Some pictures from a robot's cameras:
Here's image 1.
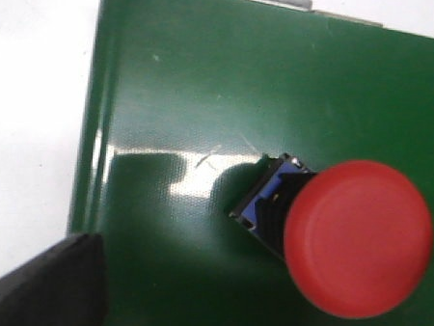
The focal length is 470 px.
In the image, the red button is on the right.
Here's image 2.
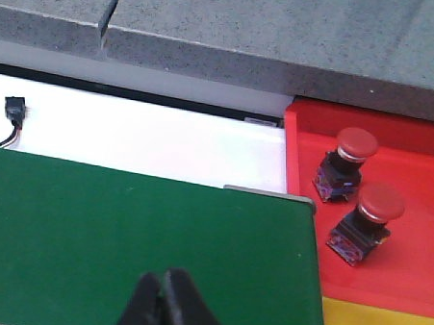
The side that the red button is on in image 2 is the right.
